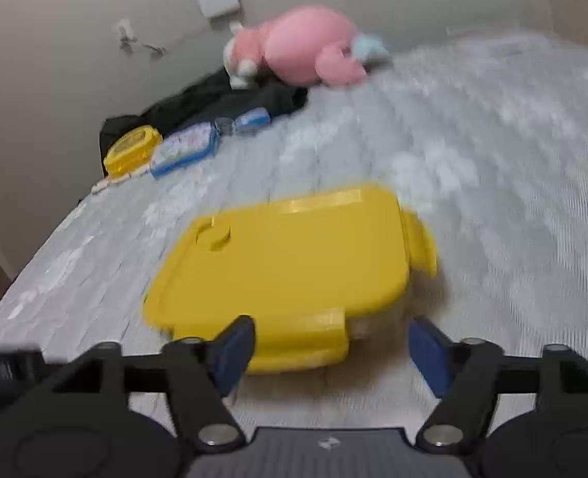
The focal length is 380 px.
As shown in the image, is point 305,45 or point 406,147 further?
point 305,45

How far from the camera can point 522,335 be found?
0.212m

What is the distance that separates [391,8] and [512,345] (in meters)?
1.184

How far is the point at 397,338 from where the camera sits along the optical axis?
0.251 m

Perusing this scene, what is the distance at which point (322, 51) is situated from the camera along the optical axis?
34.27 inches

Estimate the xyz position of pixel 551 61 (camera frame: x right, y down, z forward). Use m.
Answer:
(0.563, -0.397, 0.640)

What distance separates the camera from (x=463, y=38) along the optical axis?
3.262ft

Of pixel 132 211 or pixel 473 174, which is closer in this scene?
pixel 473 174

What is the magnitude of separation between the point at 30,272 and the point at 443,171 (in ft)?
2.347

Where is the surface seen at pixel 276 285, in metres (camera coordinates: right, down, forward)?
(-0.011, 0.029, 0.243)

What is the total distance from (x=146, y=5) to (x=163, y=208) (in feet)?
3.262

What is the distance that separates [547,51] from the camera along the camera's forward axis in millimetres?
717

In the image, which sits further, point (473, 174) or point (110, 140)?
point (110, 140)

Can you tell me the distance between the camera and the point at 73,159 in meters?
1.478

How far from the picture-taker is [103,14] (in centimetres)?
113.1

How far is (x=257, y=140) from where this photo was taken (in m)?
0.720

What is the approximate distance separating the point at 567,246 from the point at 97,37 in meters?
1.569

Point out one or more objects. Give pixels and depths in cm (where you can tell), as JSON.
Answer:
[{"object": "small yellow box", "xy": [132, 147], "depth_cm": 84.2}, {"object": "blue-rimmed case", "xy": [186, 147], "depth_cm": 73.7}, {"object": "dark garment", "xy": [206, 102]}, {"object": "pink plush toy", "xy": [310, 46], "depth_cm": 87.7}]
